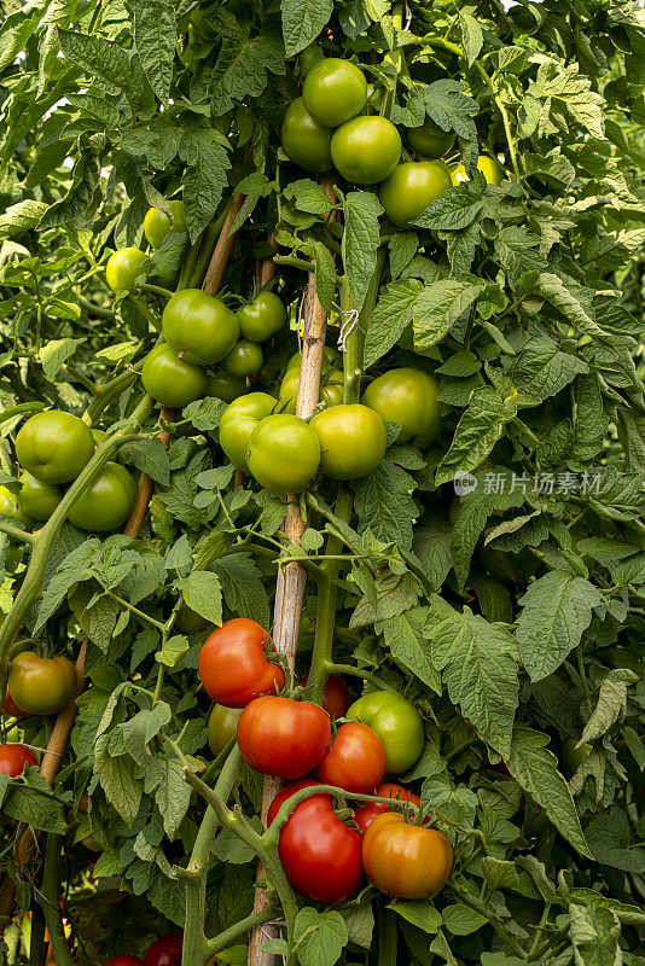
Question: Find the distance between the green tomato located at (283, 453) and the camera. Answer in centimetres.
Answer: 92.5 centimetres

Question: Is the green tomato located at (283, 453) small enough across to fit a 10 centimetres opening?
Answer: yes

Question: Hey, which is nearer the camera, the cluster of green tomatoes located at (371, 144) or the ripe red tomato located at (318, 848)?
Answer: the ripe red tomato

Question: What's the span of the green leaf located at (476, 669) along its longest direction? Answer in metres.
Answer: 0.131 metres

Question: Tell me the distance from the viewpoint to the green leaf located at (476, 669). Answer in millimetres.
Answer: 890 millimetres

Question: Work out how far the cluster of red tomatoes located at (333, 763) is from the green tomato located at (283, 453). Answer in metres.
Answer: 0.248 metres

